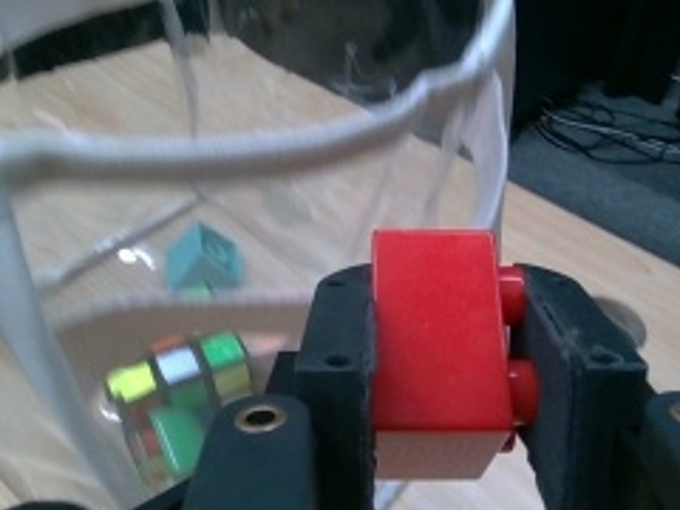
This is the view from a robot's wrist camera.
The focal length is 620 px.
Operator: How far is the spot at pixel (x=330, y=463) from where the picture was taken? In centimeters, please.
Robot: 7.4
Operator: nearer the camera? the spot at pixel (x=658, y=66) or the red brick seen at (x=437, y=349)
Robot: red brick seen at (x=437, y=349)
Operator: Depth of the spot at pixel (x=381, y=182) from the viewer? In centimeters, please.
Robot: 47.2
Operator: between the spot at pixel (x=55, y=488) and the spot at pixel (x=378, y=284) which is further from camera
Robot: spot at pixel (x=55, y=488)
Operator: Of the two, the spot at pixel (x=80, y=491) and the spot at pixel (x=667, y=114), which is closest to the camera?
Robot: spot at pixel (x=80, y=491)
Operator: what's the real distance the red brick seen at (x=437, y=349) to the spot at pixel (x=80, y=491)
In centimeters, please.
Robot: 24.4
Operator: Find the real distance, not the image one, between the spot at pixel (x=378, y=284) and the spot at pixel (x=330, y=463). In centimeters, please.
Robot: 3.2
